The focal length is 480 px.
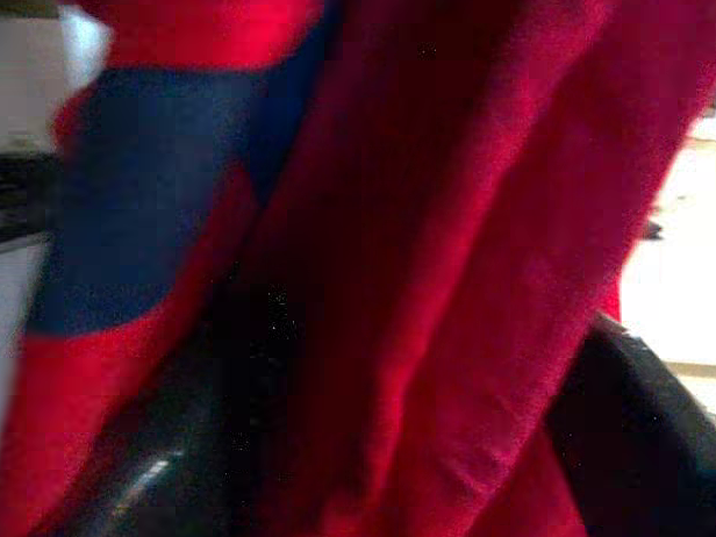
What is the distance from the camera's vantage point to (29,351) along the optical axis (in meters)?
0.061

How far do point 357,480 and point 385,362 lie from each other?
0.058 feet

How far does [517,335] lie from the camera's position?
65 millimetres

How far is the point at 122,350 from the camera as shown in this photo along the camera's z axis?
0.204ft

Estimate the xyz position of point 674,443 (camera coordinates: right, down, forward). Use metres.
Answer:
(0.041, 0.023, 0.060)

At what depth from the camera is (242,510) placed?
7.4 cm

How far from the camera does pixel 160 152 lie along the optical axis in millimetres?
57

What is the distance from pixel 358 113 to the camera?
0.073 m

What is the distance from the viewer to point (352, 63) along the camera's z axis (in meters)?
0.073

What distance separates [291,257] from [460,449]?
4.1 cm

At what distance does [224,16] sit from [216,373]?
48 mm

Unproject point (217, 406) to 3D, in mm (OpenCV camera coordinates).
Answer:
(-20, 20, 67)

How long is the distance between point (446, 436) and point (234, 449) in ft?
0.103

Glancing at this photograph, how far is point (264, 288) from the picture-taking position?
0.276ft

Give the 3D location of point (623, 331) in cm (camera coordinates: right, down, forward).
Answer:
(4.2, 1.0, 7.4)

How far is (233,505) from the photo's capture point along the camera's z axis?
0.234 feet

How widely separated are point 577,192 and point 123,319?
0.062 meters
